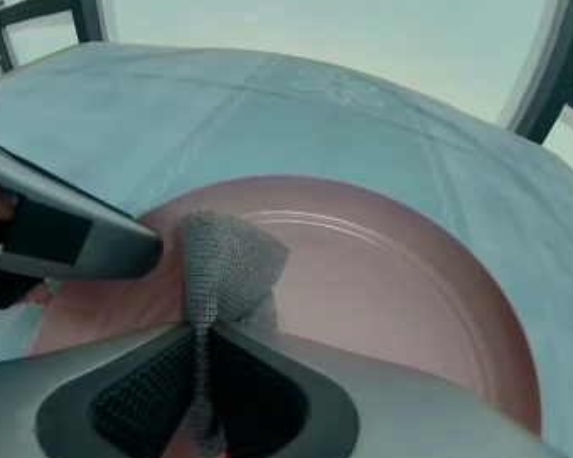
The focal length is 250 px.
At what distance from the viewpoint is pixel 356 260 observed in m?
0.169

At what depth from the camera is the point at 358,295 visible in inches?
6.20

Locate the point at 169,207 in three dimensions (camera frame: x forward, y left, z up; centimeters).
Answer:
(13.2, 6.5, 1.1)

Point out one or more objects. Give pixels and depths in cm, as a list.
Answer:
- small grey knitted cloth (226, 260): 11.7 cm

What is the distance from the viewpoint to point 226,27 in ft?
2.304

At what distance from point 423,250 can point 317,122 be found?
193mm

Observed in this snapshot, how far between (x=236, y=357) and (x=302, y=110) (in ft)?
0.980

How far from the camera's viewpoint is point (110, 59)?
0.364 meters

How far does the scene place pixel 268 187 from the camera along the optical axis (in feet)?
0.534

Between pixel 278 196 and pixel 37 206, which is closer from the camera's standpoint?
pixel 37 206

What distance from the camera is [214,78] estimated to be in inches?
13.43

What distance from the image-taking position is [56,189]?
6.2 cm

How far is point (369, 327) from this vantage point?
14.8 centimetres

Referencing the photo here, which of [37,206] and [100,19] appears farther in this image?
[100,19]

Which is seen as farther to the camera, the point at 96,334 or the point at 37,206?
the point at 96,334

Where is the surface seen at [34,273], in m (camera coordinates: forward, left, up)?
(0.061, 0.086, -0.019)

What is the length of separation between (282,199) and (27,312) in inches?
7.01

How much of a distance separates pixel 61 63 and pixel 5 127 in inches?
12.14
